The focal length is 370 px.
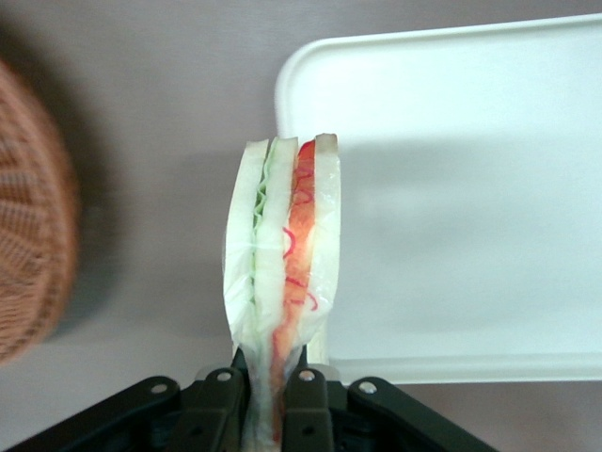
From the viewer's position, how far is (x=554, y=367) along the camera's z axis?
30.6 centimetres

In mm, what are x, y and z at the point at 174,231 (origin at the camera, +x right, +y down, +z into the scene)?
(-99, 0, 280)

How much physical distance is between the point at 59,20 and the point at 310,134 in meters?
0.175

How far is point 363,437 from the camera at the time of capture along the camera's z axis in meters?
0.106

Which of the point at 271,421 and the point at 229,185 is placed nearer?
the point at 271,421

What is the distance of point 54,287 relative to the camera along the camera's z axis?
23.8 cm

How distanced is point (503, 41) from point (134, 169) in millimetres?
259

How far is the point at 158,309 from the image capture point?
1.007 feet

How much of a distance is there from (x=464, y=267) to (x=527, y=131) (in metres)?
0.104

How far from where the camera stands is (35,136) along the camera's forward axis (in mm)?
202

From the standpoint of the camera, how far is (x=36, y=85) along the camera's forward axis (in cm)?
24.6

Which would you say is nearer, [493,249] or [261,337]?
[261,337]

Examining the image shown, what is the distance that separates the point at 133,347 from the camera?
323 mm

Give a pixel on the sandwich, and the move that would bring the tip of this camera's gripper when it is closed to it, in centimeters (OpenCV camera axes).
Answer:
[283,255], offset (0.5, -4.4, -3.8)

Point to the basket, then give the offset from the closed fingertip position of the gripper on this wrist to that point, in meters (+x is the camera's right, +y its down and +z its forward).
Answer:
[28, 236], offset (-0.195, -0.048, 0.109)

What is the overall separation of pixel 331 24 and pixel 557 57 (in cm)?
14.0

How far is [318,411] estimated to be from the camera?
0.093 metres

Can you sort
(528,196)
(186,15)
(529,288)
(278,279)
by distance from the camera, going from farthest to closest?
(529,288), (528,196), (186,15), (278,279)

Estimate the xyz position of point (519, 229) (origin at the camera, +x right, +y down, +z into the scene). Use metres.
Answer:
(0.157, -0.001, 0.264)
